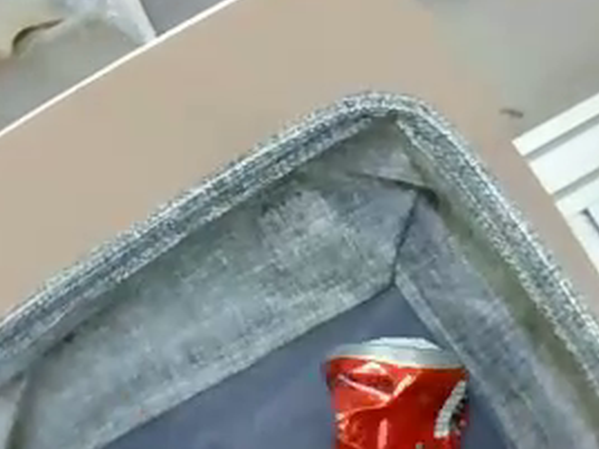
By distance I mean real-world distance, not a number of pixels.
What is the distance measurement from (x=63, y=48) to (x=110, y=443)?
1.062 m

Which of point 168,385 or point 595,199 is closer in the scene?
point 168,385

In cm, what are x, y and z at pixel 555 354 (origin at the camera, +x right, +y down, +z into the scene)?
(9.5, 4.6, 28.8)

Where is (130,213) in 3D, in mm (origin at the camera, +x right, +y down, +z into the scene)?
(-75, -6, 356)

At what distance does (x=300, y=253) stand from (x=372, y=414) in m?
0.073

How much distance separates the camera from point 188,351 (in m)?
0.311

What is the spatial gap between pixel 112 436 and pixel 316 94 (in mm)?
175

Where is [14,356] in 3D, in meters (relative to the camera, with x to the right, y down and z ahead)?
(-0.101, 0.045, 0.273)

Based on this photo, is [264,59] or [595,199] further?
[595,199]

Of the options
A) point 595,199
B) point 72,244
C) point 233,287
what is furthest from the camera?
point 595,199

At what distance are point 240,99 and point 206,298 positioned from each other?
10.8 cm

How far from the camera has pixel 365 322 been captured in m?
0.313

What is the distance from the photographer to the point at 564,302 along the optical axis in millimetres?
247

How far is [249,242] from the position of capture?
29.5 centimetres

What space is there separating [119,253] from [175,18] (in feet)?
3.790

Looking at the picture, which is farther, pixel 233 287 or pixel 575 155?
pixel 575 155

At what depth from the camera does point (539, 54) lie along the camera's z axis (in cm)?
123.9

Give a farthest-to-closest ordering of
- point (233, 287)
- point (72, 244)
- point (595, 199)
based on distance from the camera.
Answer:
point (595, 199)
point (72, 244)
point (233, 287)

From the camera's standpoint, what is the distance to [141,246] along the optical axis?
0.268 meters

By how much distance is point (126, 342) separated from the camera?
0.305m

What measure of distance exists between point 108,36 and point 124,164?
955 mm

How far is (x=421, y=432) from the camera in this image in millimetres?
259

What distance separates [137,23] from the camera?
4.114ft
